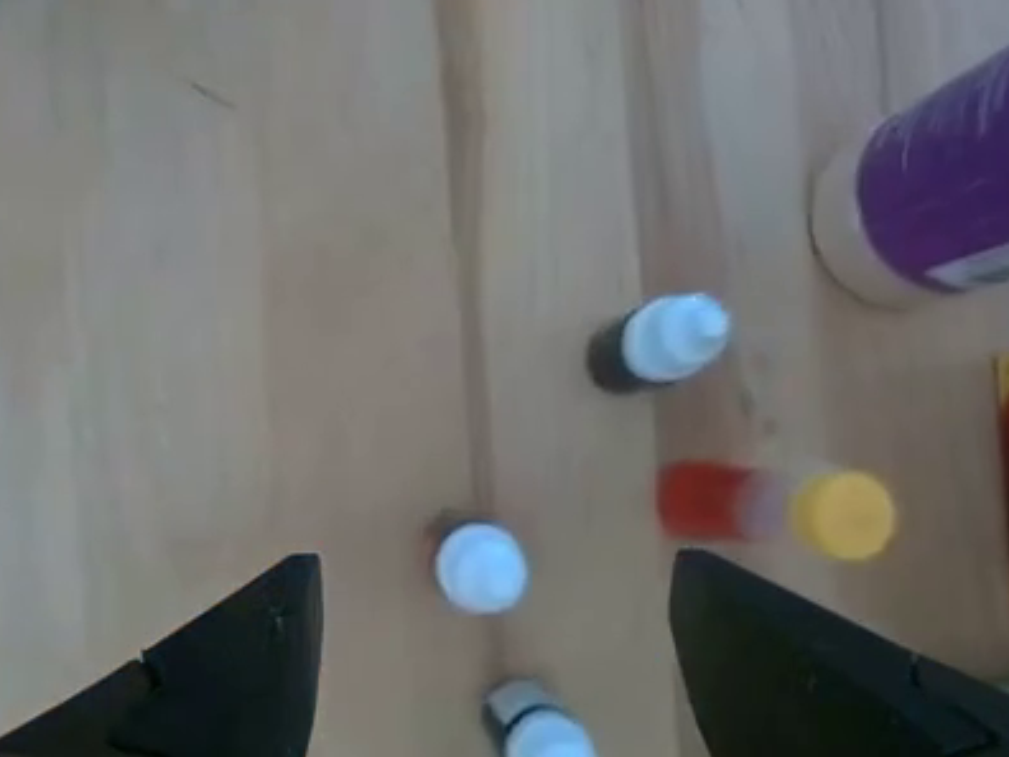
**Question:** To put the yellow cap seen at (844, 513) at the tiny white-capped bottle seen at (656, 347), which way in the frame must it move? Answer with up or down. Answer in JSON.
**Answer:** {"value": "up"}

**Question:** hey, in this photo is the yellow cap seen at (844, 513) on the left or right side of the tiny white-capped bottle? Answer in JSON.
**Answer:** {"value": "right"}

**Question:** Compared to the tiny white-capped bottle, which way vertically is the round white cap seen at (480, 567) in the image, down or up? Answer in JSON.
**Answer:** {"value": "down"}

**Question:** Along the horizontal axis of the image, is the round white cap seen at (480, 567) left or right of the tiny white-capped bottle? Answer in JSON.
**Answer:** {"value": "left"}

